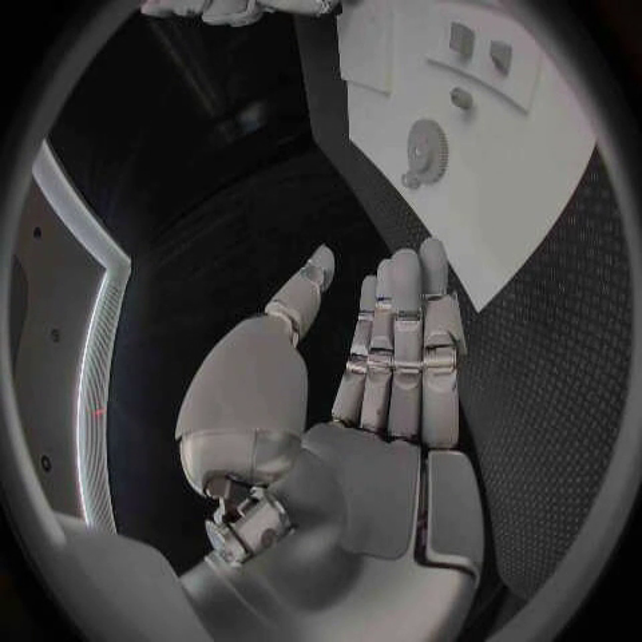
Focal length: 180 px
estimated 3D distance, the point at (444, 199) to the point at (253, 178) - 107.2 cm
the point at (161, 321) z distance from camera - 80.3 cm
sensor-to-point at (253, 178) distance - 90.4 cm
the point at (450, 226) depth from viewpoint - 17.5 cm
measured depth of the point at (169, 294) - 85.3 cm
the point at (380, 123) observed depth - 21.7 cm
